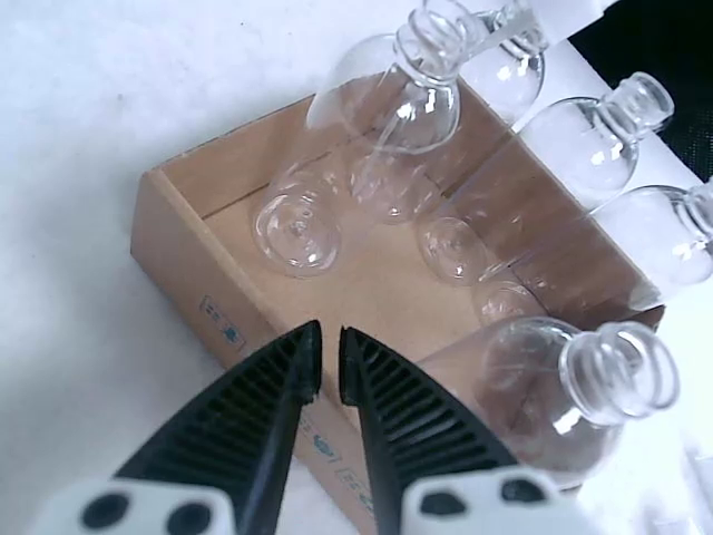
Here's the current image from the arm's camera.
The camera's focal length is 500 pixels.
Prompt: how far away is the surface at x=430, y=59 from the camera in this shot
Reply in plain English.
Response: From the viewpoint of this photo, the surface at x=430, y=59 is 13.6 centimetres away.

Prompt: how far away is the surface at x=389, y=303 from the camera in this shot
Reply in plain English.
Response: From the viewpoint of this photo, the surface at x=389, y=303 is 22.7 centimetres away.

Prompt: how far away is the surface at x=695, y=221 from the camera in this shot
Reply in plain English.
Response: From the viewpoint of this photo, the surface at x=695, y=221 is 17.1 centimetres away.

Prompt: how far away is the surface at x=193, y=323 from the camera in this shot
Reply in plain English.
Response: From the viewpoint of this photo, the surface at x=193, y=323 is 18.3 centimetres away.

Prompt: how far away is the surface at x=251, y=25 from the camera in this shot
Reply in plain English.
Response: From the viewpoint of this photo, the surface at x=251, y=25 is 26.8 centimetres away.

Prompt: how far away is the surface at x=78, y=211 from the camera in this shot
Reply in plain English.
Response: From the viewpoint of this photo, the surface at x=78, y=211 is 18.7 centimetres away.

